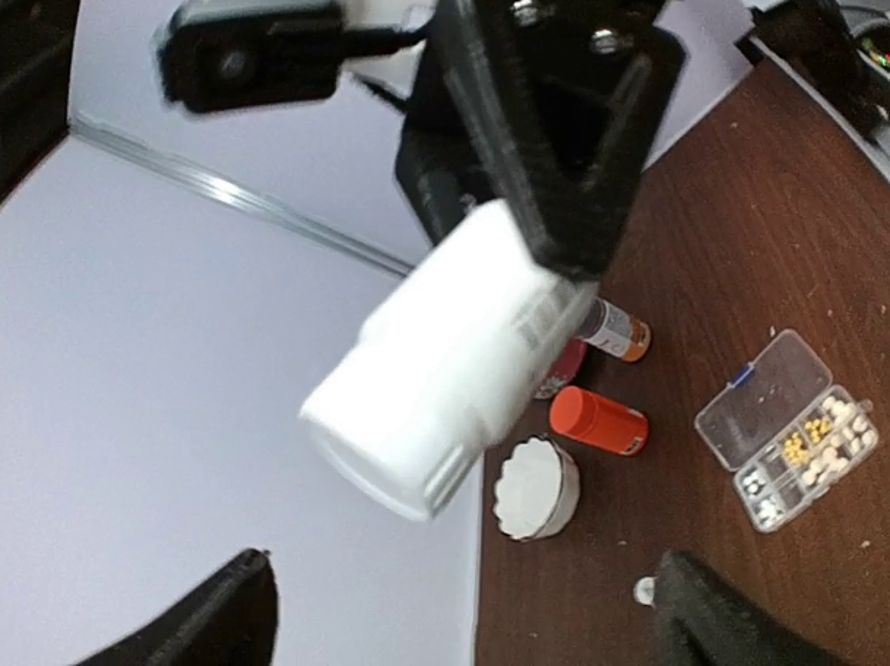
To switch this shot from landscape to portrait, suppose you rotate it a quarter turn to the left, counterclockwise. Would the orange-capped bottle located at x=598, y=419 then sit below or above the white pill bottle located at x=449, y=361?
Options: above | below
above
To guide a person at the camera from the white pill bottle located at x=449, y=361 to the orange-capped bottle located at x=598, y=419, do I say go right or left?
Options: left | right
right
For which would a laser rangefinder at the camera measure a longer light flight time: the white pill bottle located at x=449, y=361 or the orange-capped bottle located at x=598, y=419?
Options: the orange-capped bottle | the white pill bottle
the orange-capped bottle
